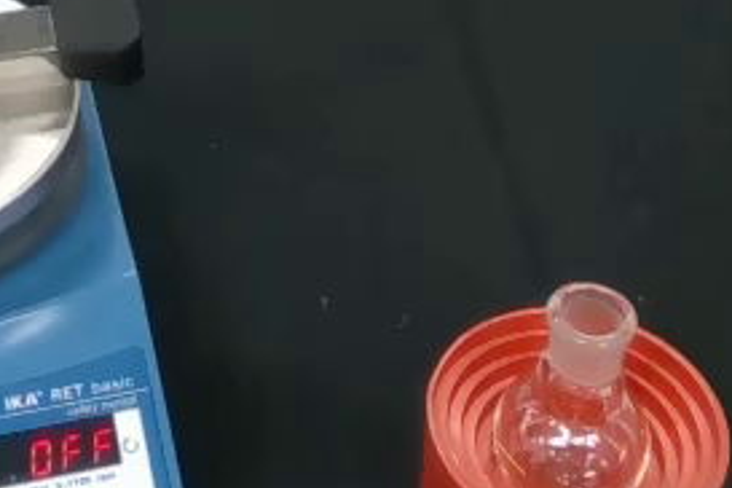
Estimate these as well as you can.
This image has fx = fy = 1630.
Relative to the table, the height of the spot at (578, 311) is 9 cm.
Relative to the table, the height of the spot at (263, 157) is 0 cm.
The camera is 50 cm above the table.
